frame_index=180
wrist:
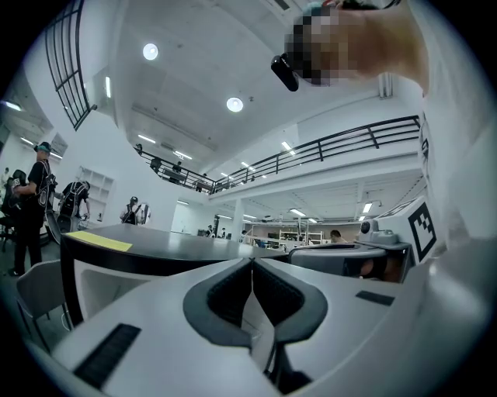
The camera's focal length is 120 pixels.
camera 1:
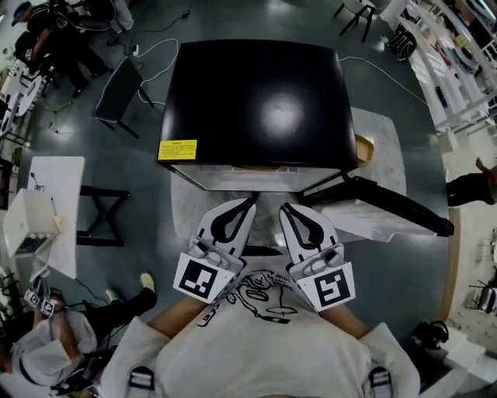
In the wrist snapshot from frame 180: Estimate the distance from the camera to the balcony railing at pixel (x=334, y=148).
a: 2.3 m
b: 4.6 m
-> a
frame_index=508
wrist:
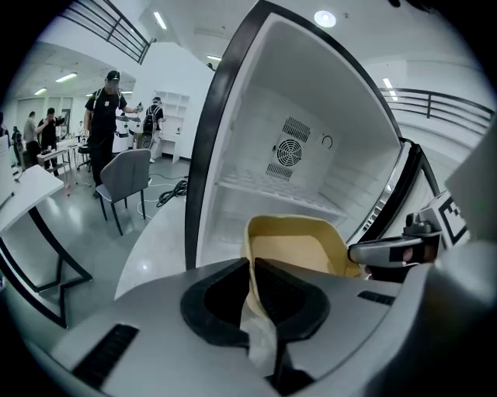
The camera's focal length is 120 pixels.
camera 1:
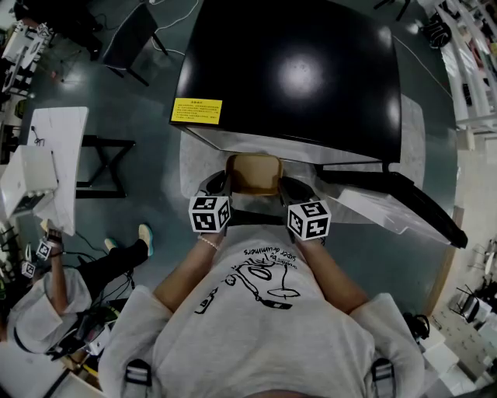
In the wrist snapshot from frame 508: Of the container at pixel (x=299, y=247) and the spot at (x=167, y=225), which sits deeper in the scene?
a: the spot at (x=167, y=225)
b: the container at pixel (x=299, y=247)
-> a
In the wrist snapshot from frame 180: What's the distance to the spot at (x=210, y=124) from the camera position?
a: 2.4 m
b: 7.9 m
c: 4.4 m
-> c
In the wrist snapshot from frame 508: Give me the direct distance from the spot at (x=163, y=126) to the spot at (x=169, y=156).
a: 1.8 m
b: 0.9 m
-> b
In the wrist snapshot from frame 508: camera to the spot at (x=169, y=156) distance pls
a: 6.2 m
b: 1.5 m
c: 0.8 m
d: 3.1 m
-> d
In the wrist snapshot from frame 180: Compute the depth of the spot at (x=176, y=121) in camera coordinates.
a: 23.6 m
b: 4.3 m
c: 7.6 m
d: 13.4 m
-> b
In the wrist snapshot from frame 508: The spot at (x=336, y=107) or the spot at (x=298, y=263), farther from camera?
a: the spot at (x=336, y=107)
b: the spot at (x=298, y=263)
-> a
